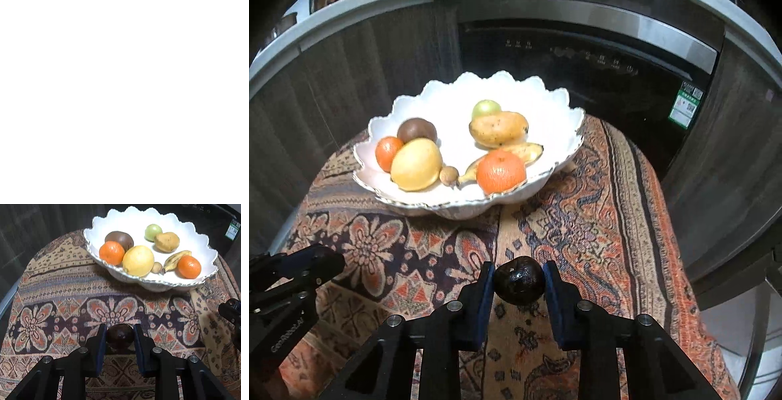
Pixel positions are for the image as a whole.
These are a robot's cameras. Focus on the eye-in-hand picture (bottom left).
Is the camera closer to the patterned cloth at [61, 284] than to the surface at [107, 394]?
No
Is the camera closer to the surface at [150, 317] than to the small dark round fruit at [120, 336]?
No
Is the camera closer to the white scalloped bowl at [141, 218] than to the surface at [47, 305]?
No
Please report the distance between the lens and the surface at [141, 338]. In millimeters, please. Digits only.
94
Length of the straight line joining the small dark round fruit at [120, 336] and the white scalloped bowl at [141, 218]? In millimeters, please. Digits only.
322
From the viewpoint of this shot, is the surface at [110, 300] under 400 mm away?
Yes
